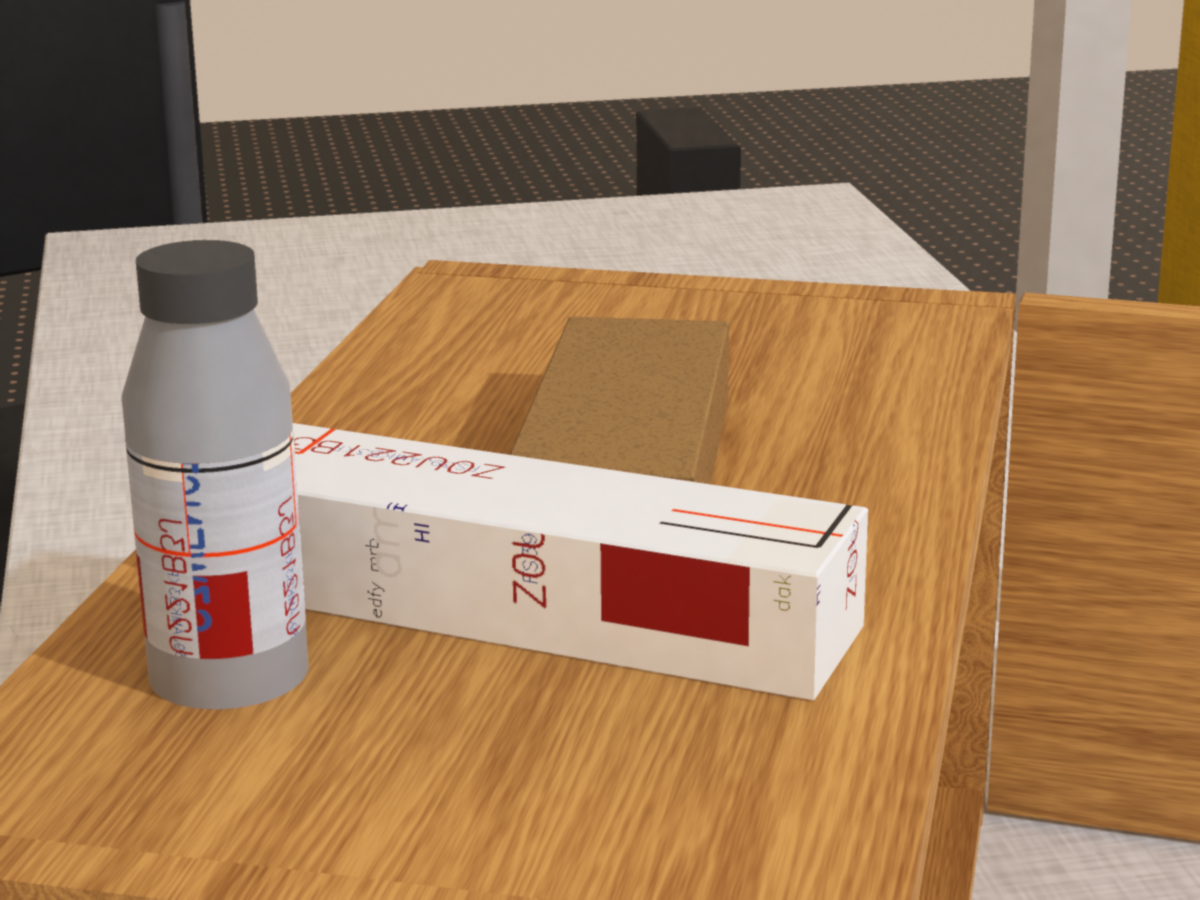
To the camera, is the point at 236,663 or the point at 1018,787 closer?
the point at 236,663

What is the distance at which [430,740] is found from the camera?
1.910 ft

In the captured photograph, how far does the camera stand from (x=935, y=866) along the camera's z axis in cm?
92.9

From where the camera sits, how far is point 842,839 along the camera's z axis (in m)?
0.536

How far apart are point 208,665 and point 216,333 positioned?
0.296 ft

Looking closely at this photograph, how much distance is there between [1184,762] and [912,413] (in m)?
0.262

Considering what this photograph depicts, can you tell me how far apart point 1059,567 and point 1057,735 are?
0.261 ft

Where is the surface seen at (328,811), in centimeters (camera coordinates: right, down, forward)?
(-6.6, 8.8, 55.0)

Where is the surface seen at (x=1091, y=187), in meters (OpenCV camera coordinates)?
(0.508, -0.271, 2.326)

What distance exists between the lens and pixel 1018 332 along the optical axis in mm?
913

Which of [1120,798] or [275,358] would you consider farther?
[1120,798]

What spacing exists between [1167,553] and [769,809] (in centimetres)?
42.8

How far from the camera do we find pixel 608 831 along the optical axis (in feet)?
1.773

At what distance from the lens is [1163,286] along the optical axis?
3.625 meters

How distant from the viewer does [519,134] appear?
491.9cm

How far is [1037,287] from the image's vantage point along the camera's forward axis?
2385mm

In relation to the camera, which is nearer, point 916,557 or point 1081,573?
point 916,557
